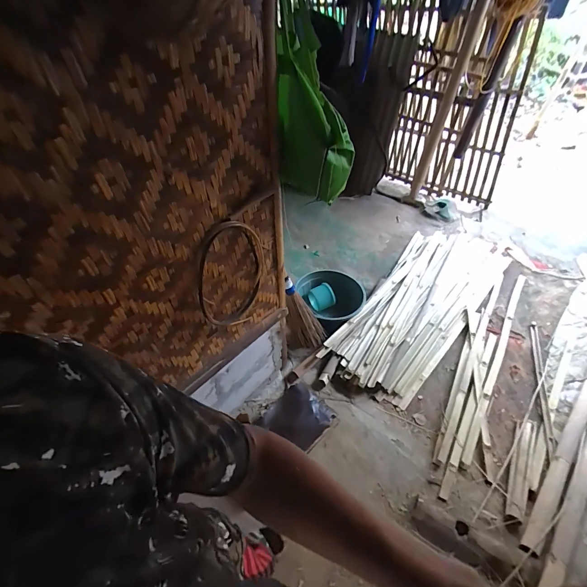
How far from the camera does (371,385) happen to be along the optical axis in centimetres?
157.5

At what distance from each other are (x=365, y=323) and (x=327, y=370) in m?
0.378

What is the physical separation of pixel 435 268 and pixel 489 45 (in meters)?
1.308

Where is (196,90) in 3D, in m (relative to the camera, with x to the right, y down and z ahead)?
(-0.197, -0.412, 0.663)

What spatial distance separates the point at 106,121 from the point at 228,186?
30.7 centimetres

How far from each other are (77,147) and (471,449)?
5.754ft

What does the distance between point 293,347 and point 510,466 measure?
3.622ft

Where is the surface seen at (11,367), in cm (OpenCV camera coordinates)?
(-14.2, 3.7, 16.4)

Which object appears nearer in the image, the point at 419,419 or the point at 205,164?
the point at 205,164

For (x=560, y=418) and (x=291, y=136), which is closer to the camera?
(x=291, y=136)

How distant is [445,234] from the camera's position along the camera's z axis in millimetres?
2472

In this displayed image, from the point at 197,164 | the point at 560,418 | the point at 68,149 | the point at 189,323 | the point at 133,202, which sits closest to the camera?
the point at 68,149

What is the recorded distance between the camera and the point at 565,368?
1.748 m

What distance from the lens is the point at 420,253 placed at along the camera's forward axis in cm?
231.1

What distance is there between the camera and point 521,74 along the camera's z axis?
2.024 metres

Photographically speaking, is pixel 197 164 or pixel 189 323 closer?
pixel 197 164

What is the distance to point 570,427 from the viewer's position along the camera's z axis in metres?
1.523

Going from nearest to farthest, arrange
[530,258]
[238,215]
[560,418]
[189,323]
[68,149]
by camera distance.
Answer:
1. [68,149]
2. [238,215]
3. [189,323]
4. [560,418]
5. [530,258]

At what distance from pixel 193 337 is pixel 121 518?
0.903m

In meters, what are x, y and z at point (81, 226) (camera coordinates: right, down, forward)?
(-0.406, -0.128, 0.627)

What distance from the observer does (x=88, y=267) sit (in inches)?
26.03

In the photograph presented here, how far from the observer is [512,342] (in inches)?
74.64

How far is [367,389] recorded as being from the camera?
164.7cm
